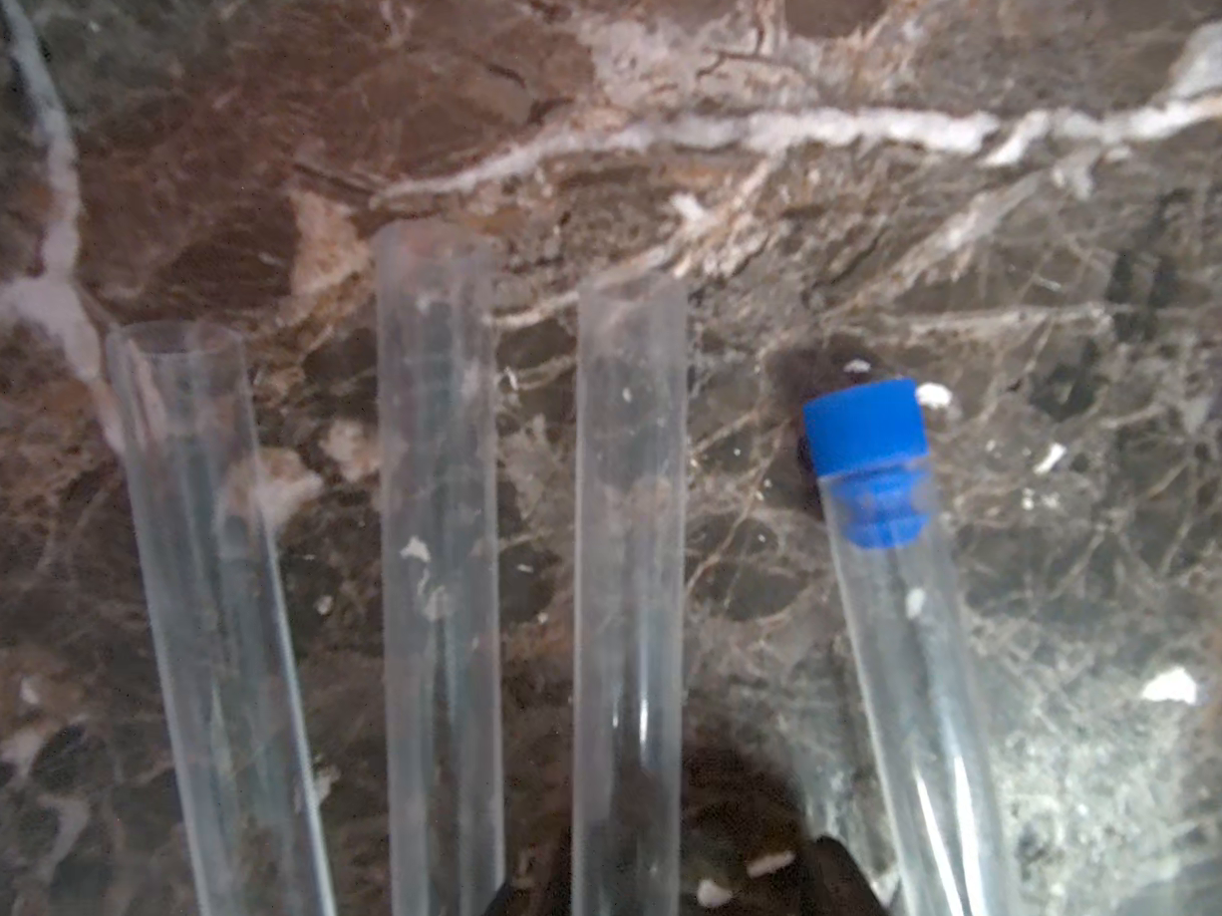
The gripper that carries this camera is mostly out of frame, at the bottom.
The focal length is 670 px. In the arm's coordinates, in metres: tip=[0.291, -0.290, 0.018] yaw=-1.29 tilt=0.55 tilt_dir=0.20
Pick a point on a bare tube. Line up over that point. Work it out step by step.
Bare tube: pixel (432, 260)
Where the gripper would land: (671, 861)
Offset right in the picture: about -0.034 m
Offset up in the picture: about 0.083 m
Picture right, in the arm's axes = (cos(yaw), sin(yaw)) = (cos(-1.29), sin(-1.29)) = (0.277, -0.961)
Picture up, in the arm's axes = (-sin(yaw), cos(yaw)) = (0.961, 0.277)
Move = offset right * picture right + offset up * picture up = -0.034 * (0.277, -0.961) + 0.083 * (0.961, 0.277) = (0.070, 0.056) m
New position = tip + move = (0.291, -0.290) + (0.070, 0.056) = (0.361, -0.234) m
Length of the move = sqrt(0.070^2 + 0.056^2) = 0.090 m
Already lined up (within 0.02 m)? 0.090 >= 0.02, so no
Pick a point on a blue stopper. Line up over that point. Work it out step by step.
Blue stopper: pixel (863, 422)
Where the gripper would land: (671, 861)
Offset right in the picture: about 0.026 m
Offset up in the picture: about 0.058 m
Picture right, in the arm's axes = (cos(yaw), sin(yaw)) = (cos(-1.29), sin(-1.29)) = (0.277, -0.961)
Picture up, in the arm's axes = (-sin(yaw), cos(yaw)) = (0.961, 0.277)
Move = offset right * picture right + offset up * picture up = 0.026 * (0.277, -0.961) + 0.058 * (0.961, 0.277) = (0.063, -0.009) m
New position = tip + move = (0.291, -0.290) + (0.063, -0.009) = (0.354, -0.299) m
Length of the move = sqrt(0.063^2 + (-0.009)^2) = 0.064 m
Already lined up (within 0.02 m)? 0.064 >= 0.02, so no
